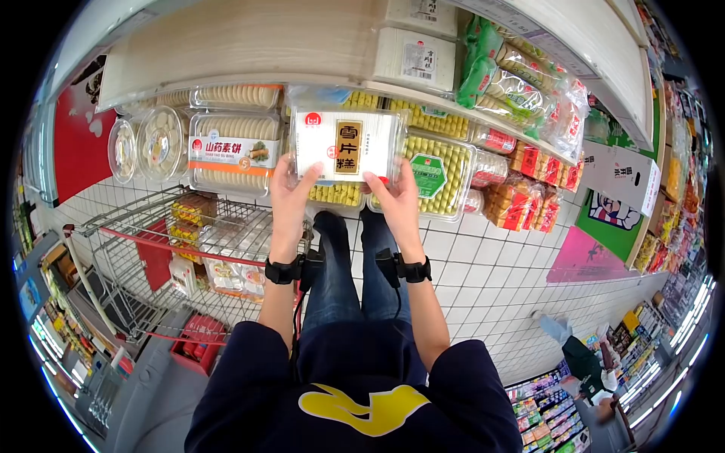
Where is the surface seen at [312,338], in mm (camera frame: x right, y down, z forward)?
(-135, 280, 506)

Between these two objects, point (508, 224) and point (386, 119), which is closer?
point (386, 119)

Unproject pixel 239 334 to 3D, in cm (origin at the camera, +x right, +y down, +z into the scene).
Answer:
(-20.8, 18.0, 30.4)

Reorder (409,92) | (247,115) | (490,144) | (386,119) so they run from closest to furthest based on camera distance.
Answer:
(386,119) < (409,92) < (247,115) < (490,144)

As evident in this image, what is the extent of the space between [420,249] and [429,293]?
8.5cm

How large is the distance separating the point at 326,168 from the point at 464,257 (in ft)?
4.53

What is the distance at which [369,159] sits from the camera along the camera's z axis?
1.079 feet

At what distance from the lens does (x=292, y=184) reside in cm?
33.2

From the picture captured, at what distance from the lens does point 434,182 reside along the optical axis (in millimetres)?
504

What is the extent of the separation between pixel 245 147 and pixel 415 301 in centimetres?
48.1

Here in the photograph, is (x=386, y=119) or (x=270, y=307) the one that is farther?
(x=270, y=307)

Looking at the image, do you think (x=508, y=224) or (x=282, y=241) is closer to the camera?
(x=282, y=241)

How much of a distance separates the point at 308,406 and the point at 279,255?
0.21 m

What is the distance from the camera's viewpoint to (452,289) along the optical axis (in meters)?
1.57

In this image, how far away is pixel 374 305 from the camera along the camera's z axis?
625mm

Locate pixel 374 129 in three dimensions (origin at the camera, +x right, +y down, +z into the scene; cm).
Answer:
(0.9, -13.0, 30.5)

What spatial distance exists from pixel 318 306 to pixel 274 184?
446 millimetres

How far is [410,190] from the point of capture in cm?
33.8

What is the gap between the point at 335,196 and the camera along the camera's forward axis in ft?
1.89

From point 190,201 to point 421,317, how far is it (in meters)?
0.80

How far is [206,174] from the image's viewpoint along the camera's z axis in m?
0.49

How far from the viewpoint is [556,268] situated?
5.175 feet

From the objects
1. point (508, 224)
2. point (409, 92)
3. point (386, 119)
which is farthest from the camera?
point (508, 224)
